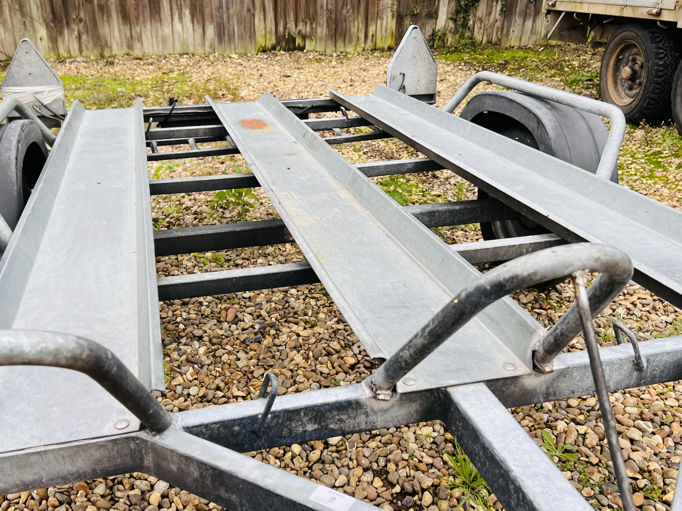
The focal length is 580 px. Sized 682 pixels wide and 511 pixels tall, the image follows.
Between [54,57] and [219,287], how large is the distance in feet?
34.5

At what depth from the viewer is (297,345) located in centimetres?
340

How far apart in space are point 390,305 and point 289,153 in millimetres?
1802

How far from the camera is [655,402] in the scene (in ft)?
9.88

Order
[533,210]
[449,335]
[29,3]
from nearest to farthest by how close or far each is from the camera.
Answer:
[449,335] < [533,210] < [29,3]

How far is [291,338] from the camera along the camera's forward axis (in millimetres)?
3449

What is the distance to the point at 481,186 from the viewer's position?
2890 millimetres

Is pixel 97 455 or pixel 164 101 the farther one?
pixel 164 101

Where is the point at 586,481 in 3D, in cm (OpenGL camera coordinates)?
(104, -96, -252)

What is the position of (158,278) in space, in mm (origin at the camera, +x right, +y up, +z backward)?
(-735, -92, -2297)

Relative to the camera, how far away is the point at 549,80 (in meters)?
9.74

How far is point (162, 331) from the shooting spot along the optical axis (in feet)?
11.7

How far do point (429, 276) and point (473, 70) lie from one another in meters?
9.49

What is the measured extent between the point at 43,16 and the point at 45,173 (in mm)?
9677

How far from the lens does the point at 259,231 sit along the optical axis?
9.31 feet

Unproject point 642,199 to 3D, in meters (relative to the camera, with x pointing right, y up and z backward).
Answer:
(1.23, 0.23, -2.42)

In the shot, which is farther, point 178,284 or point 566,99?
point 566,99

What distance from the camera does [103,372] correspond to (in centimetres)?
105

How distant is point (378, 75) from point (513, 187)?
8.31 meters

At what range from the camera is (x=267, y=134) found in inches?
156

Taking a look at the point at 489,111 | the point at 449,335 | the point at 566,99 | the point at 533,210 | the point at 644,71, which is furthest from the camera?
the point at 644,71

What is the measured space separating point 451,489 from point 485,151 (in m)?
1.87
